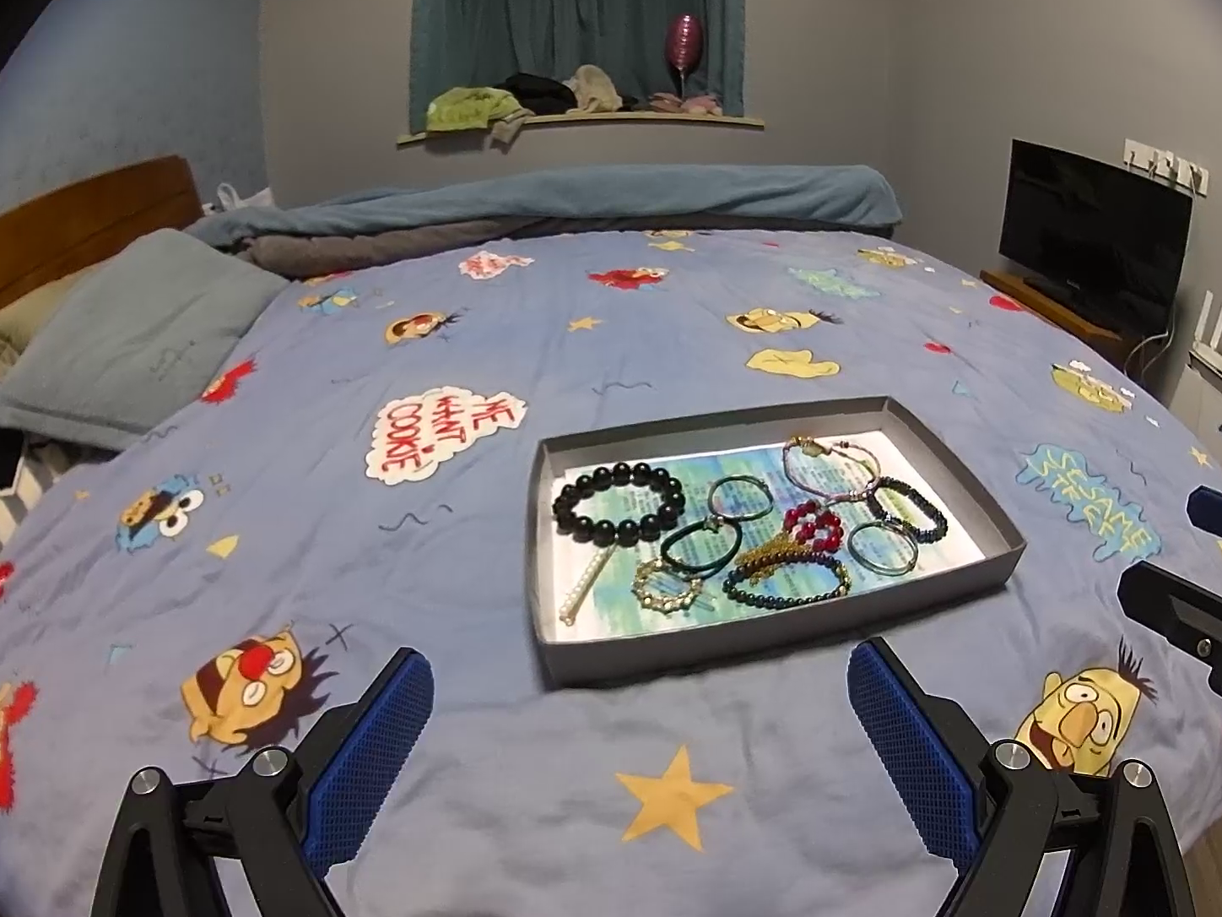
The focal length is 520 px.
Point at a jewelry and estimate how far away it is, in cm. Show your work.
Location: (602, 531)
Opposite edges: (552, 507), (685, 503)
Apparent span = √((685 − 552)² + (507 − 503)²) = 133 px
Physical span ≈ 9.1 cm
Distance = focal length × physical span / apparent span = 520 × 9.1 / 133 = 35.6 cm
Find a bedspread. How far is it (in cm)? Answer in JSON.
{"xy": [682, 855], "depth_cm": 18.8}
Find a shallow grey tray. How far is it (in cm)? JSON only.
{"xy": [607, 661], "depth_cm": 24.6}
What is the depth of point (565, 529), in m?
0.347
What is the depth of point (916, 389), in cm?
48.3
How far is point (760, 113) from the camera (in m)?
1.855
